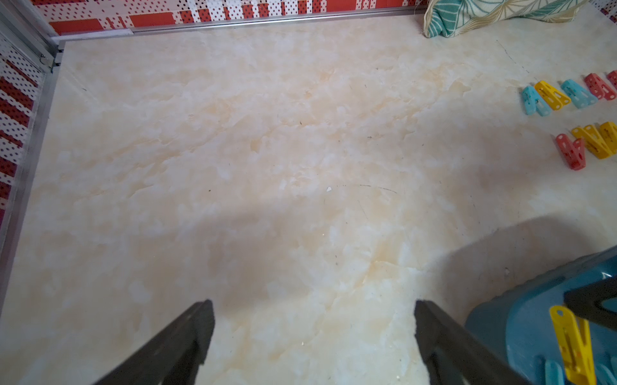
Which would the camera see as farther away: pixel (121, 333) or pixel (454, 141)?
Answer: pixel (454, 141)
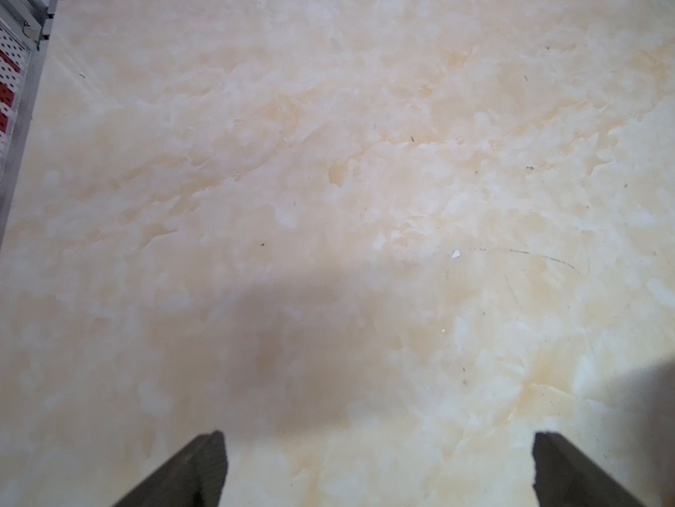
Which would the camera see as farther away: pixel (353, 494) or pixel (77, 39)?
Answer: pixel (77, 39)
